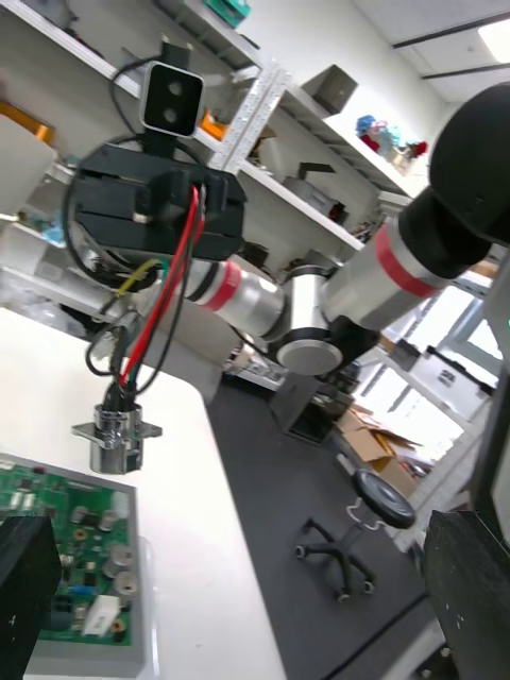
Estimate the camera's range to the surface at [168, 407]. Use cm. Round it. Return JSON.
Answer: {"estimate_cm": 90}
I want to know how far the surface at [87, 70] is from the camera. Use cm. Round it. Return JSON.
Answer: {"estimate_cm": 245}
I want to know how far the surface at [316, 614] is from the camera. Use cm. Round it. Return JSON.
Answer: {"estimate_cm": 171}
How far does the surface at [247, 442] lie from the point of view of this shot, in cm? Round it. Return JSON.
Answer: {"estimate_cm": 267}
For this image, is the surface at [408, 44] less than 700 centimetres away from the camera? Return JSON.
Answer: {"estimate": true}
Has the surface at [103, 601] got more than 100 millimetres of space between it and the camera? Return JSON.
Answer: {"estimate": true}
